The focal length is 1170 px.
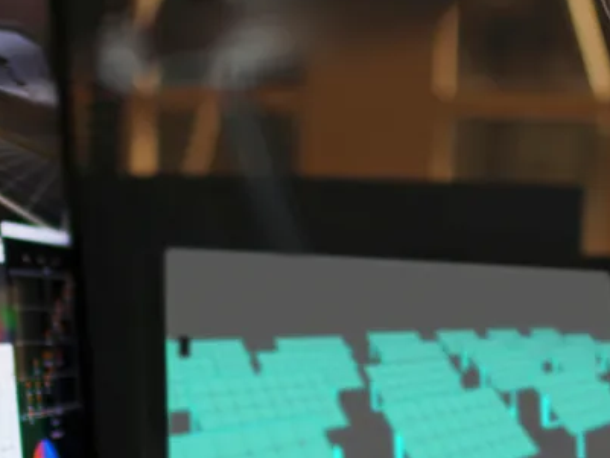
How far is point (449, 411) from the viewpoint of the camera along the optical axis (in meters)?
1.27

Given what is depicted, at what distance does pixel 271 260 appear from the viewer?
4.13ft

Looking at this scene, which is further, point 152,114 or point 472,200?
point 152,114

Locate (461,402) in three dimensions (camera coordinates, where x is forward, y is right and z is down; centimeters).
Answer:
(128, 17, 19)

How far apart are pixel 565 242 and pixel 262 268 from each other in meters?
0.41

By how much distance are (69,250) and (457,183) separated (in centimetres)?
49

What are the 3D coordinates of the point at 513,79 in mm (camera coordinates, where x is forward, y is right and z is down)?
(3177, 552, -393)

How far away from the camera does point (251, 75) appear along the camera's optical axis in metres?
2.09

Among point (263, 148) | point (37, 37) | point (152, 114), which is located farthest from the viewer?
point (152, 114)

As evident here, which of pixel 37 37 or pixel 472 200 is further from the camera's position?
pixel 472 200

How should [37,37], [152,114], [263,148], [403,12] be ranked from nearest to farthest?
[37,37], [403,12], [263,148], [152,114]

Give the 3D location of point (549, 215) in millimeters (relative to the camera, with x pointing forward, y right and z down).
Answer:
(1431, 294, -15)

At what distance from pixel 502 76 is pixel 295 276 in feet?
6.69

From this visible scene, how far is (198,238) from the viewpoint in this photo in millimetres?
1346

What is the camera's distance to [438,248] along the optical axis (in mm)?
1320

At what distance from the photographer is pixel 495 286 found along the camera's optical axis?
1325 millimetres

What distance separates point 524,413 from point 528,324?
100 mm

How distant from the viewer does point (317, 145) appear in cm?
312

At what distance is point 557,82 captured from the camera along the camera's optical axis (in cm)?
315

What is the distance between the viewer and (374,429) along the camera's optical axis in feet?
4.10

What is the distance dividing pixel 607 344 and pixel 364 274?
0.29 meters

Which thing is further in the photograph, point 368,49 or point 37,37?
point 368,49

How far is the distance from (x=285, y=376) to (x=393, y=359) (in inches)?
4.9
